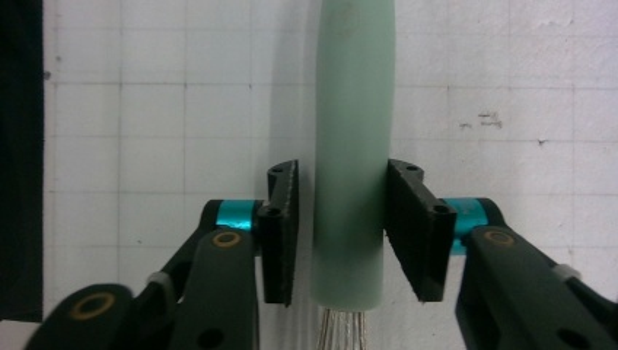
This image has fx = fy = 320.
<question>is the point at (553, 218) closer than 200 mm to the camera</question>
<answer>yep</answer>
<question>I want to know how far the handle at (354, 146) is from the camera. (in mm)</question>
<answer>Estimated at 84 mm.</answer>
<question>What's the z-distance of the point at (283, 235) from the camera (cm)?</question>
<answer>The depth is 6.7 cm.</answer>
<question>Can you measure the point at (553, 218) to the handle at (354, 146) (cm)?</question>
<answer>Just about 8.9 cm.</answer>
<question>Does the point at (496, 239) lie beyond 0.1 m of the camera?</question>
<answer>nope</answer>
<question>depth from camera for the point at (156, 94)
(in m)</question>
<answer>0.114 m or so.</answer>
